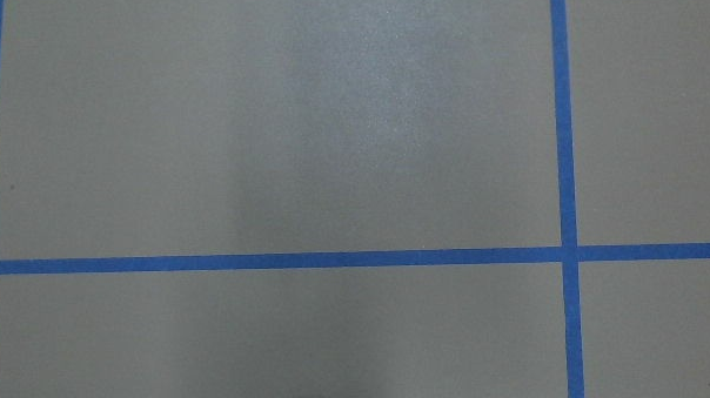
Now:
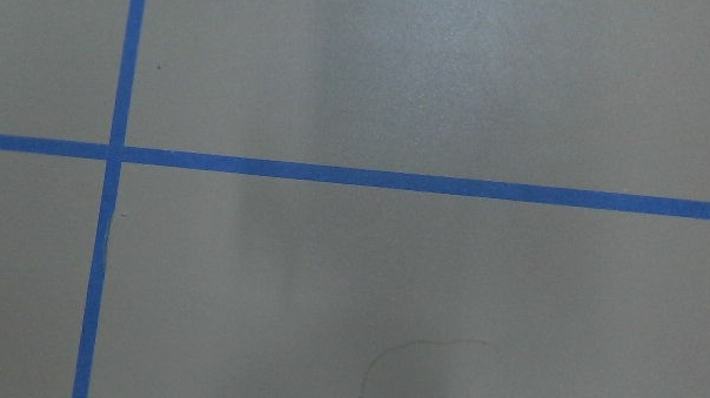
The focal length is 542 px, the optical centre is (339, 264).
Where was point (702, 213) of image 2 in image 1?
[491, 260]
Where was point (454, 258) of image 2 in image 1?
[286, 326]
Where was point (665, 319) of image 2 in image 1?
[472, 357]
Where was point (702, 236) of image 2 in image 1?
[494, 281]
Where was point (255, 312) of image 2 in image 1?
[118, 395]
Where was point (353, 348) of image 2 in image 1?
out of view
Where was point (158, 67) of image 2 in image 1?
[12, 187]
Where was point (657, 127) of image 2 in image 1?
[445, 191]
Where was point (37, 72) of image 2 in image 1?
out of view
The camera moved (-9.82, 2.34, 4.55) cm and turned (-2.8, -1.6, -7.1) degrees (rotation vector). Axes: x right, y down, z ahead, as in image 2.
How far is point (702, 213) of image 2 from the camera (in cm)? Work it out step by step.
Match in image 1: (491, 260)
Lens distortion: small
Without the rotation = (491, 260) rotated by (2.8, 1.6, 7.1) degrees = (509, 253)
Disparity in x = 509 - 702 = -193 px
Pixels from centre = 509 - 339 = 170 px
Depth = (focal length * move right - pixels from centre * move ahead) / disparity = (542 * (-9.82) - 170 * 4.55) / (-193) = (-5322.44 - 773.5) / (-193) = -6095.94 / (-193) = 31.6 cm
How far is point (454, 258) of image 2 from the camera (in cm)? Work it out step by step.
Match in image 1: (286, 326)
Lens distortion: small
Without the rotation = (286, 326) rotated by (2.8, 1.6, 7.1) degrees = (296, 293)
Disparity in x = 296 - 454 = -158 px
Pixels from centre = 296 - 339 = -43 px
Depth = (focal length * move right - pixels from centre * move ahead) / disparity = (542 * (-9.82) - (-43) * 4.55) / (-158) = (-5322.44 - (-195.65)) / (-158) = -5126.79 / (-158) = 32.4 cm
